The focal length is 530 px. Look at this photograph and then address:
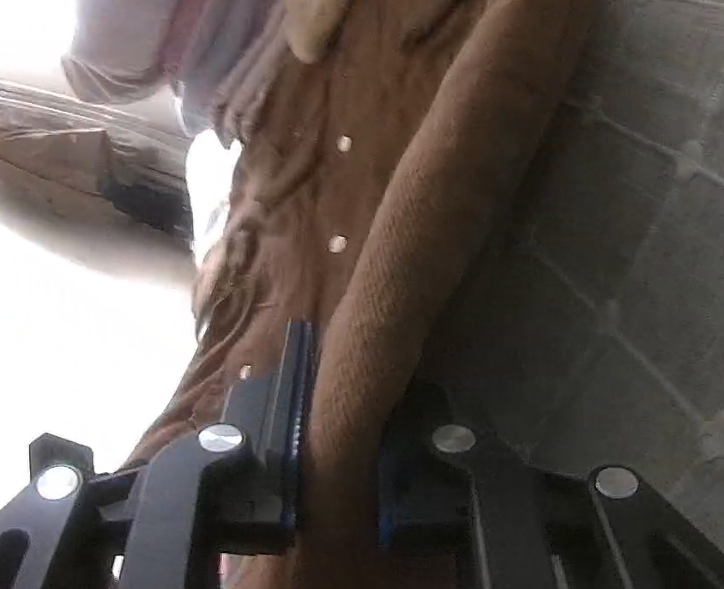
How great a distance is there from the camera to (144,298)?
2154 millimetres

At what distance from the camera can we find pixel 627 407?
6.58 inches

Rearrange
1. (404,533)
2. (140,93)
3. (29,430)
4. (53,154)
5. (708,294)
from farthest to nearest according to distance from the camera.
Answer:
(53,154) > (29,430) > (140,93) > (708,294) > (404,533)

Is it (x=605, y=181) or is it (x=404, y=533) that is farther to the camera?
(x=605, y=181)

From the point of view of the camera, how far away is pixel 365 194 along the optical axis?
404mm

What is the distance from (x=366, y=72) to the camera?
1.572 ft

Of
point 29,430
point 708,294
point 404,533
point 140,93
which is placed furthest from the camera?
point 29,430

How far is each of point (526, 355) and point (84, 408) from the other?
177.5 cm

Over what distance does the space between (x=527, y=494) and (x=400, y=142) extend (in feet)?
1.079

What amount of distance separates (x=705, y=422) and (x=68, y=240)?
246.4cm

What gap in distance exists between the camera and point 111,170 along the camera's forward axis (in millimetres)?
2177

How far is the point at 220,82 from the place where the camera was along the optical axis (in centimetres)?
87.8

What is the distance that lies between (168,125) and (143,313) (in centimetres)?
94.0

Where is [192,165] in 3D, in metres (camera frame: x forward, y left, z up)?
(1.525, 0.516, 0.384)

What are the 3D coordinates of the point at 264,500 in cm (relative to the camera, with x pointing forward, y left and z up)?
(7.7, 1.4, -3.2)

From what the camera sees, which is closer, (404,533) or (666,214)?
(404,533)

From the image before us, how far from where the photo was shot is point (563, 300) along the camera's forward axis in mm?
207

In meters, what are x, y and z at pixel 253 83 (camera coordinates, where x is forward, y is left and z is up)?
(0.831, 0.183, 0.352)

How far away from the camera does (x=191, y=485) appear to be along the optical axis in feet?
0.234

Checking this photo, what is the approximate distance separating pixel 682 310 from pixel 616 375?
33 millimetres

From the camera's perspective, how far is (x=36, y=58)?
6.650ft

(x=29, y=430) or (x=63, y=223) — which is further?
(x=63, y=223)

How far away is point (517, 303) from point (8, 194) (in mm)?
2600
